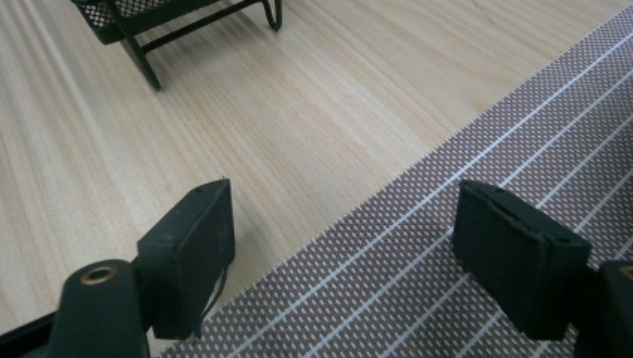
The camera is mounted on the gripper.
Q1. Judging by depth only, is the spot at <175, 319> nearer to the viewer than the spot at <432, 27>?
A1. Yes

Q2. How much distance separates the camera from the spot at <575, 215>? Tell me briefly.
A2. Looks like 109 mm.

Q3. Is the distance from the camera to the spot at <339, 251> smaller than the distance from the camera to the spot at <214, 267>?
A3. No

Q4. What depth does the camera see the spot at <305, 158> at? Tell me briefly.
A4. Looks like 120 mm.

